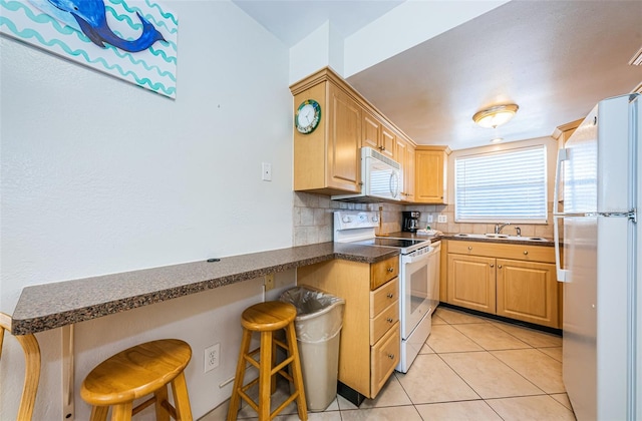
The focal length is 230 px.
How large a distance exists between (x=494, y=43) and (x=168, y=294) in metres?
2.00

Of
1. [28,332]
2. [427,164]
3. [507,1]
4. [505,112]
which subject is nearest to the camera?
[28,332]

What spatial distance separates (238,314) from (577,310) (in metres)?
1.87

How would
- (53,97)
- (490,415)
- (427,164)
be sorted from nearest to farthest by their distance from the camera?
(53,97) → (490,415) → (427,164)

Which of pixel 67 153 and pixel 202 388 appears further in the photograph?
pixel 202 388

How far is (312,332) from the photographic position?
1.32 metres

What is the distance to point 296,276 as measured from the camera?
1762 mm

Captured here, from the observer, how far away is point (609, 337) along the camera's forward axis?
935 mm

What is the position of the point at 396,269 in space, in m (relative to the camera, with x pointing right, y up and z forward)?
(0.54, -0.42, 1.64)

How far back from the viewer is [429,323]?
7.25ft

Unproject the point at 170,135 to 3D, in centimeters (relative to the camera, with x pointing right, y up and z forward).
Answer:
(-72, 36, 111)

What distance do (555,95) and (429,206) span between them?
1.90m

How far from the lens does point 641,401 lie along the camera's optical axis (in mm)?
876

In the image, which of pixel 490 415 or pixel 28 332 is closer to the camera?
pixel 28 332

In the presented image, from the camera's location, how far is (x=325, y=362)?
4.40 ft

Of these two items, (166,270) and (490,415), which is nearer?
(166,270)

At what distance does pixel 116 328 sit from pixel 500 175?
391 cm

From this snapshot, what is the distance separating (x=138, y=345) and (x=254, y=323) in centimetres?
47

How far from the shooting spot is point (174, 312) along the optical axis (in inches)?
44.4

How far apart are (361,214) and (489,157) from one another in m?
2.16

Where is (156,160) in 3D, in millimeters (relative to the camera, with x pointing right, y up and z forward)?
(-756, 229, 1064)

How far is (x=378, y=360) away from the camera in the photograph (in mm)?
1395

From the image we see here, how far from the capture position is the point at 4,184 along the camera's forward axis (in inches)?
29.2
